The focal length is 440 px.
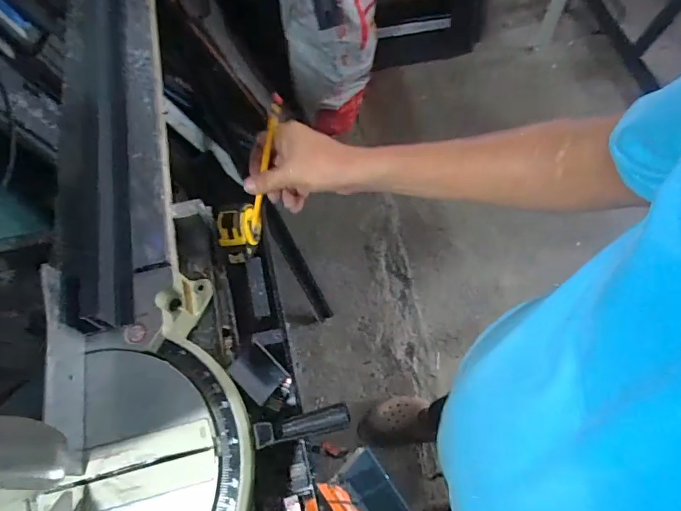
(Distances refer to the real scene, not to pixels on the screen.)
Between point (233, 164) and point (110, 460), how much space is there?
1056mm

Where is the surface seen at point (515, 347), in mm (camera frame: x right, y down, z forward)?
(138, 72, 344)

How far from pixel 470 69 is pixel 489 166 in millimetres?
1729

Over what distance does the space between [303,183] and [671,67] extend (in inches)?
87.29

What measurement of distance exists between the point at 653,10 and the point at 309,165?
7.341ft

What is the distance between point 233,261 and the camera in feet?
2.147

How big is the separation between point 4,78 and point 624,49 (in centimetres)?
224.8

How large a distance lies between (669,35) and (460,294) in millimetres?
1559

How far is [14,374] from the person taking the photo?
595 millimetres

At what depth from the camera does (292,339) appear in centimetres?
140.1

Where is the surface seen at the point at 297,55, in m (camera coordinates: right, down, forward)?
(-0.146, -0.680, 1.521)

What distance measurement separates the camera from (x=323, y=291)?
1.500 m

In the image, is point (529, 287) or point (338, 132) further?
point (338, 132)

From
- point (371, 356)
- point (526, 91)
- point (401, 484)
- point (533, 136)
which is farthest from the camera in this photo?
point (526, 91)

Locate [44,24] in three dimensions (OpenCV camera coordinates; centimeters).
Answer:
(-65.5, -51.3, 101.6)

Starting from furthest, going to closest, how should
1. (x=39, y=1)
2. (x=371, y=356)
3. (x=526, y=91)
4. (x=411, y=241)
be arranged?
(x=526, y=91) > (x=411, y=241) > (x=371, y=356) > (x=39, y=1)

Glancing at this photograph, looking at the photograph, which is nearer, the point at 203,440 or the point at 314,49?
the point at 203,440

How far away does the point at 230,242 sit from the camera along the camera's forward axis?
25.32 inches

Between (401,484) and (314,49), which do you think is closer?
(401,484)

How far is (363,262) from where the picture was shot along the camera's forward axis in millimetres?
1561

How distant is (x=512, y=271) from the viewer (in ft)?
4.718

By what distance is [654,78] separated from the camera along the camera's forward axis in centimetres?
193.9

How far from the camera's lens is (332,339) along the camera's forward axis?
1425mm
